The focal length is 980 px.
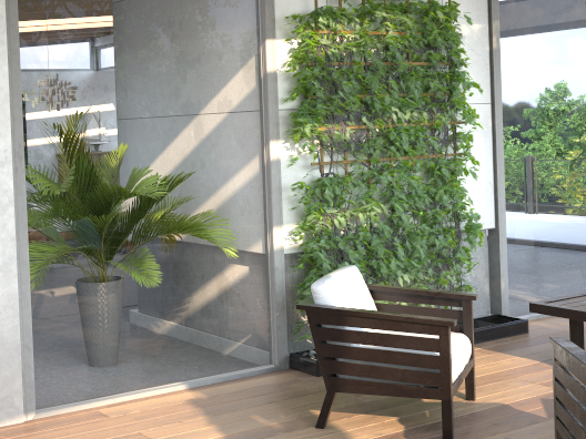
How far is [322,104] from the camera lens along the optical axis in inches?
248

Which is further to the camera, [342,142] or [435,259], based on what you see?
[435,259]

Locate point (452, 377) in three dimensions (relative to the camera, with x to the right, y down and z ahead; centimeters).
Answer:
(78, 78, 503)

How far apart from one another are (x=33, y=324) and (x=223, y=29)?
215 centimetres

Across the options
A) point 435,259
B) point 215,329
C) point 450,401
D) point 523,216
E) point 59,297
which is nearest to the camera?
point 450,401

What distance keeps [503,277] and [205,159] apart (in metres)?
2.76

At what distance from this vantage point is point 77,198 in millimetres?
5574

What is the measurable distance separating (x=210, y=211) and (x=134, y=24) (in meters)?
1.24

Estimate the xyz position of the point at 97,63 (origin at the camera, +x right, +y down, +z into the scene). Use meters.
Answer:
(-1.13, -0.90, 5.60)

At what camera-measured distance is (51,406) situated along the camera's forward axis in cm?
556

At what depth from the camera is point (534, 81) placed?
25.7 feet

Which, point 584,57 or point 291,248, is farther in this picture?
point 584,57

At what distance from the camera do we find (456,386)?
5153 millimetres

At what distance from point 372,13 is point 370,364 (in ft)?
8.34

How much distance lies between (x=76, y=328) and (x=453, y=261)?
9.18 feet

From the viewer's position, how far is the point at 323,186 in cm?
636

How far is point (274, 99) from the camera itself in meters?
6.31

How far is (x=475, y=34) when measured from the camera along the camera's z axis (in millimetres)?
7394

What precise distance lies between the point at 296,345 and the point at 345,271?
124 centimetres

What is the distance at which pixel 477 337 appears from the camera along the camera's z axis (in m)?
7.11

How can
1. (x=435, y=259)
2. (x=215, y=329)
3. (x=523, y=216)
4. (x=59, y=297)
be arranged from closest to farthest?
1. (x=59, y=297)
2. (x=215, y=329)
3. (x=435, y=259)
4. (x=523, y=216)

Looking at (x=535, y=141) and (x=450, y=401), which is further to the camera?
(x=535, y=141)

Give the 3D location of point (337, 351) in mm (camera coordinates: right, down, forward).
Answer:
(225, 677, 5158)
